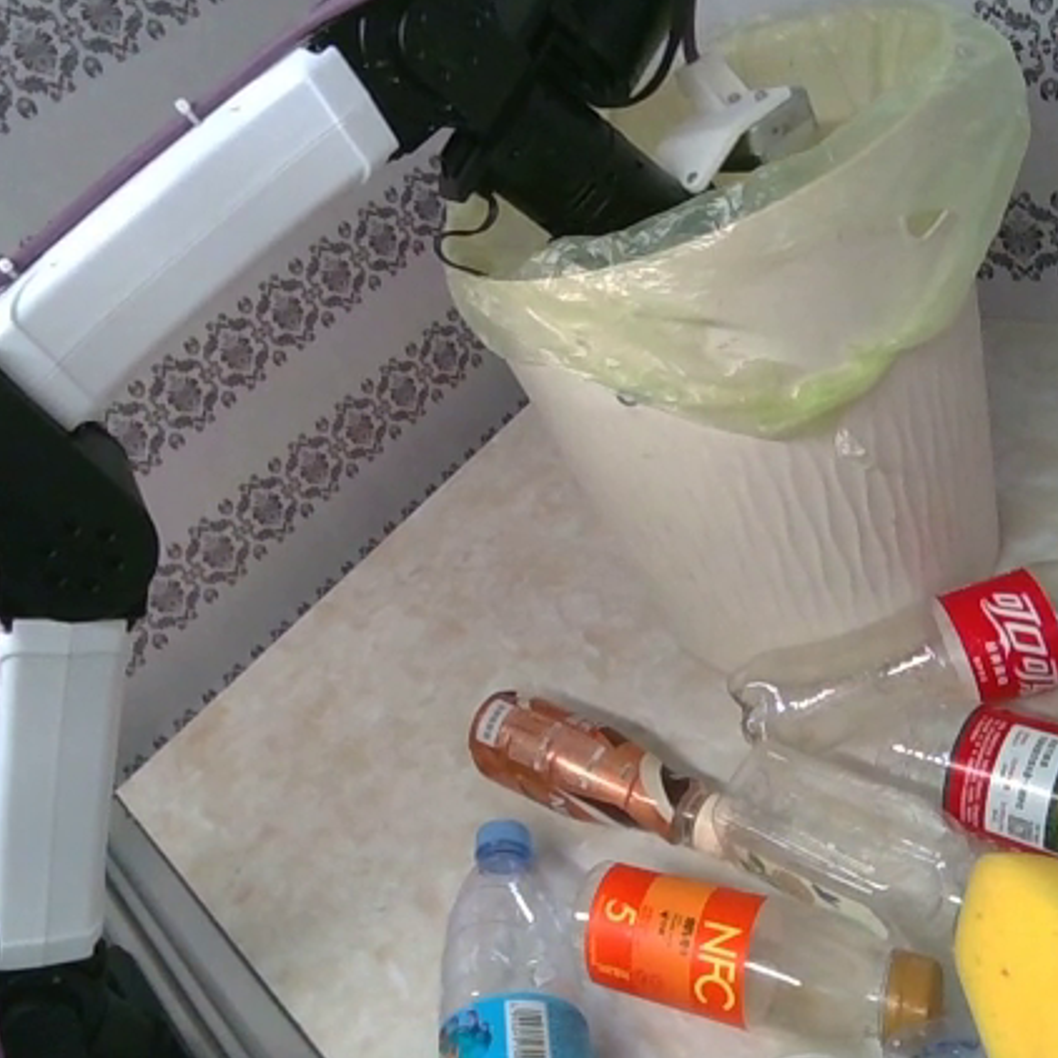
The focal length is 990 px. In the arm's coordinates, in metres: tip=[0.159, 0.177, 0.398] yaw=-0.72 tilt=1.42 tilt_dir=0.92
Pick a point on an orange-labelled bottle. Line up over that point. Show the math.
Orange-labelled bottle: at (770, 953)
Spot straight below the gripper: below the picture
Error right in the picture ≈ -0.014 m
Error up in the picture ≈ 0.183 m
Picture right, in the arm's axes = (cos(yaw), sin(yaw)) = (cos(-0.72), sin(-0.72)) = (0.752, -0.659)
Picture up, in the arm's axes = (-sin(yaw), cos(yaw)) = (0.659, 0.752)
Move = error right × picture right + error up × picture up = -0.014 × (0.752, -0.659) + 0.183 × (0.659, 0.752) = (0.110, 0.147) m
New position = tip + move = (0.159, 0.177) + (0.110, 0.147) = (0.269, 0.324) m
Distance to move = √(0.110² + 0.147²) = 0.184 m
Lined up to begin with (within 0.02 m)? 0.184 ≥ 0.02, so no
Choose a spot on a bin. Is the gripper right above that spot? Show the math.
Bin: at (796, 497)
Spot straight below the gripper: below the picture
Error right in the picture ≈ 0.067 m
Error up in the picture ≈ 0.346 m
Picture right, in the arm's axes = (cos(yaw), sin(yaw)) = (cos(-0.72), sin(-0.72)) = (0.752, -0.659)
Picture up, in the arm's axes = (-sin(yaw), cos(yaw)) = (0.659, 0.752)
Move = error right × picture right + error up × picture up = 0.067 × (0.752, -0.659) + 0.346 × (0.659, 0.752) = (0.278, 0.216) m
New position = tip + move = (0.159, 0.177) + (0.278, 0.216) = (0.437, 0.393) m
Distance to move = √(0.278² + 0.216²) = 0.352 m
Lined up (within 0.02 m)? 0.352 ≥ 0.02, so no
